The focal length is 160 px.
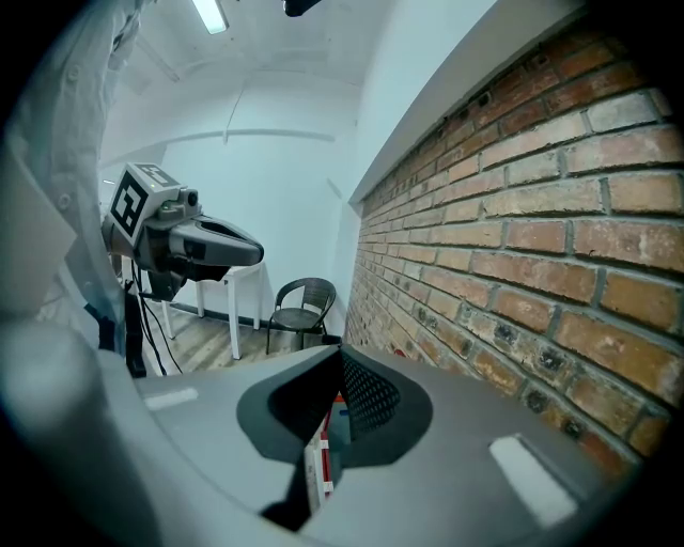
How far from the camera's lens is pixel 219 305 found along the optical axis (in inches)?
61.21

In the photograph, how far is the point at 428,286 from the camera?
1.444ft

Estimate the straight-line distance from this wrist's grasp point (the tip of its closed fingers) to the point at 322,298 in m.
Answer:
1.359

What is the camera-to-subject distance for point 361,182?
36.57 inches

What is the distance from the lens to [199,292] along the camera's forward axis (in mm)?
1484

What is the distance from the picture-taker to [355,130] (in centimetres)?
140.5

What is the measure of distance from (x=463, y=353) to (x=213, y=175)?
2.317 meters

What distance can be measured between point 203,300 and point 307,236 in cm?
145.6

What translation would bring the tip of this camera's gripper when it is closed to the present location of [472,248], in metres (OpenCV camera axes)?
(0.289, -0.097, 0.189)

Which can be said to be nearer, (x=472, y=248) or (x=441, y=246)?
(x=472, y=248)

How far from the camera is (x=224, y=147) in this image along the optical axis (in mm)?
1298

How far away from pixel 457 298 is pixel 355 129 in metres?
1.890

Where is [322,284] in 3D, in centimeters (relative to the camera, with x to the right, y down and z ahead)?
(-19.5, 15.0, 148.5)

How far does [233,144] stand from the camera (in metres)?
1.304

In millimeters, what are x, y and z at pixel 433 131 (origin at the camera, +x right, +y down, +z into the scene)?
(318, -483, 424)

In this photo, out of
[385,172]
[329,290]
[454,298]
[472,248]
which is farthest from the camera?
[329,290]

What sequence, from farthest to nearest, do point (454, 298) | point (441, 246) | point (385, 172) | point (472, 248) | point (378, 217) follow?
point (378, 217) > point (385, 172) > point (441, 246) > point (454, 298) > point (472, 248)

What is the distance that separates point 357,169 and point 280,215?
851mm

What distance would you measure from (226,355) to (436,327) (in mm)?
1558

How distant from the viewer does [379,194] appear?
3.190 feet

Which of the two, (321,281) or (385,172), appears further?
(321,281)

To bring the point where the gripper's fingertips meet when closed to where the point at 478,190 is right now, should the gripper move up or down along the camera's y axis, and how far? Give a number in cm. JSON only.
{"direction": "up", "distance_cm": 22.7}

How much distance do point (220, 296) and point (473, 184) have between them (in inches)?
84.60

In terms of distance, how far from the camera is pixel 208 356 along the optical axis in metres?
1.020

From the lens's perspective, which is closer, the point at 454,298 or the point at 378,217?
the point at 454,298

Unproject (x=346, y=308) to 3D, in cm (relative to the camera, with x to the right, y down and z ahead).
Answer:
(3.6, 39.1, 156.3)

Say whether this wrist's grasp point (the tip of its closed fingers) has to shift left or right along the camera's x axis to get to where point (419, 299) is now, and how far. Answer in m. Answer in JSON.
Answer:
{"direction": "right", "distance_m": 0.245}
